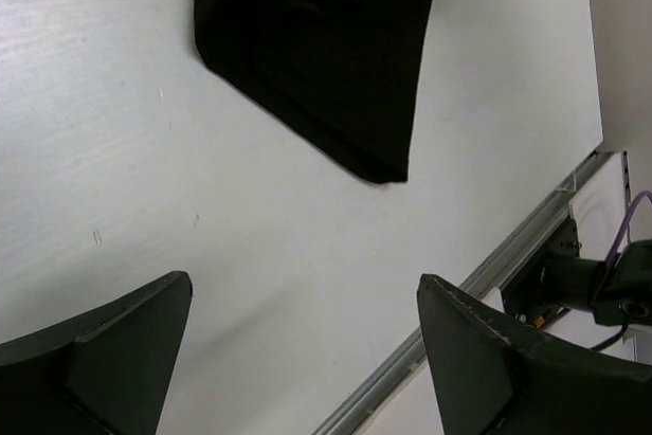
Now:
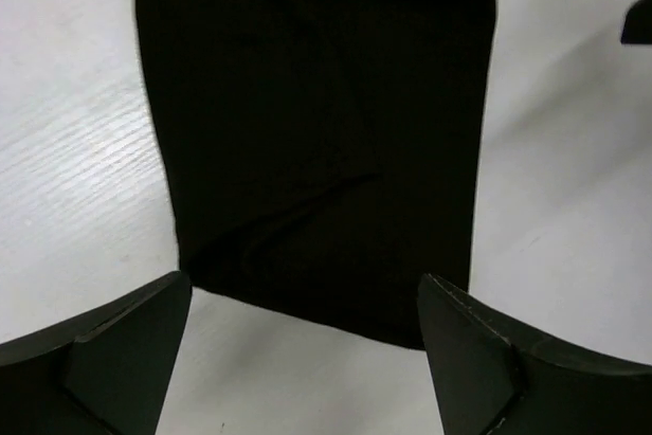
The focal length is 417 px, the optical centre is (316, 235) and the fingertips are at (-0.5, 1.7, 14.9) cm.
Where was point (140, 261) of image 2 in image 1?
[136, 7]
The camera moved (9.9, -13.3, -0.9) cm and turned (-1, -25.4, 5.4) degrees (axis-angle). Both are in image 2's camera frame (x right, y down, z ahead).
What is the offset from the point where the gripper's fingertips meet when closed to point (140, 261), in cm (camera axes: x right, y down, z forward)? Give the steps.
In image 1: (136, 7)
Lens distortion: small
Corrected for the turn = (136, 7) rotated by (1, 25.4, -5.4) degrees = (311, 27)
Parallax in y = 27 − 261 = -234 px
Pixels from centre = 27 − 235 = -208 px
Depth = (focal length × move down − pixels from centre × move ahead) ÷ parallax = (417 × (-13.3) − (-208) × (-0.9)) ÷ (-234) = (-5546.1 − 187.2) ÷ (-234) = -5733.3 ÷ (-234) = 24.5 cm
Right of the camera ≈ -10.5 cm
Down from the camera ≈ 1.5 cm
Offset = (right, down, depth) − fingertips = (-10.5, 1.5, 24.5) − (-0.5, 1.7, 14.9) = (-10.0, -0.2, 9.6) cm
Would the fingertips close on that exact spot? no
